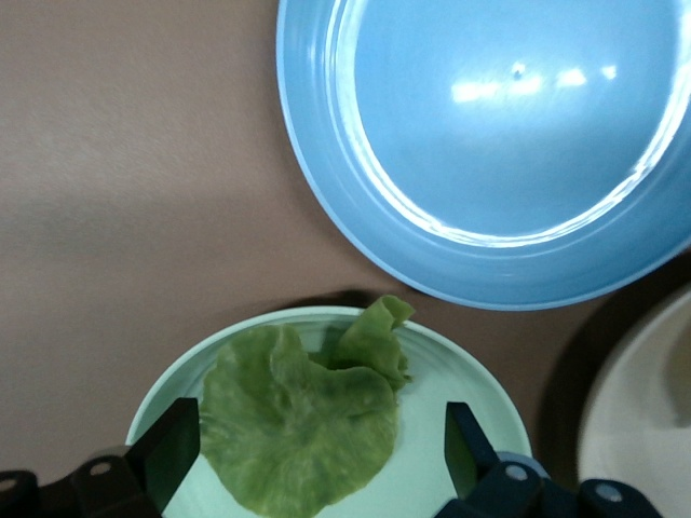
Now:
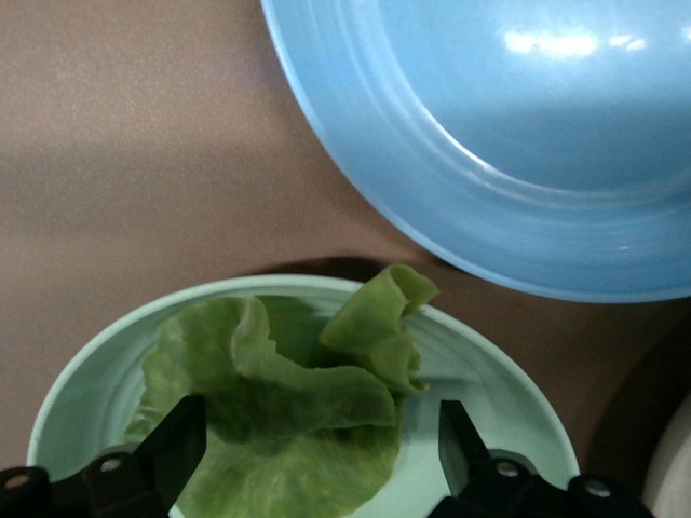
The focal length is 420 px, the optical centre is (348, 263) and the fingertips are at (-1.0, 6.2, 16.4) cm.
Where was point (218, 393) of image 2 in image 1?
[261, 397]
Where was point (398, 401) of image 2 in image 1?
[395, 391]
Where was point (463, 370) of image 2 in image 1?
[437, 365]
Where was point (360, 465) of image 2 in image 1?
[369, 444]
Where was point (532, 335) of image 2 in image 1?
[487, 337]
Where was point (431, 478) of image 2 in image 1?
[424, 454]
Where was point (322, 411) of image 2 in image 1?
[340, 403]
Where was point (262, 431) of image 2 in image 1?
[294, 424]
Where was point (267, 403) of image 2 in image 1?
[298, 401]
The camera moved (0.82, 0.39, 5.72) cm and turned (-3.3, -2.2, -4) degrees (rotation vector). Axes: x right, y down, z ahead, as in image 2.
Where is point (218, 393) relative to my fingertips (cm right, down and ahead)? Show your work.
In image 1: (261, 397)
Lens distortion: small
Corrected for the turn = (261, 397) rotated by (3.3, 2.2, 4) degrees = (271, 364)
Shift in x = 271 − 218 = 53 px
Pixels from centre = 271 − 348 = -77 px
Depth = (focal length × move right − pixels from centre × move ahead) / shift = (420 × 0.82 − (-77) × 5.72) / 53 = (344.4 − (-440.44)) / 53 = 784.84 / 53 = 14.8 cm
Right of the camera = (x − centre x) × depth / focal length = (218 − 348) × 14.8 / 420 = -4.6 cm
Down from the camera = (y − centre y) × depth / focal length = (393 − 263) × 14.8 / 420 = 4.6 cm
Offset = (right, down, depth) − fingertips = (-4.6, 4.6, 14.8) − (-1.0, 6.2, 16.4) = (-3.6, -1.6, -1.6) cm
Is that point where the fingertips would close? no
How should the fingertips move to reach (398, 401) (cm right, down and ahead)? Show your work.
In image 1: (395, 391)
Lens distortion: small
Corrected for the turn = (395, 391) rotated by (3.3, 2.2, 4) degrees = (402, 369)
Shift in y = 369 − 401 = -32 px
Pixels from centre = 369 − 263 = 106 px
Depth = (focal length × move down − pixels from centre × move ahead) / shift = (420 × 0.39 − 106 × 5.72) / (-32) = (163.8 − 606.32) / (-32) = -442.52 / (-32) = 13.8 cm
Right of the camera = (x − centre x) × depth / focal length = (398 − 348) × 13.8 / 420 = 1.6 cm
Down from the camera = (y − centre y) × depth / focal length = (401 − 263) × 13.8 / 420 = 4.5 cm
Offset = (right, down, depth) − fingertips = (1.6, 4.5, 13.8) − (-1.0, 6.2, 16.4) = (2.6, -1.7, -2.6) cm
Is that point where the fingertips would close? no
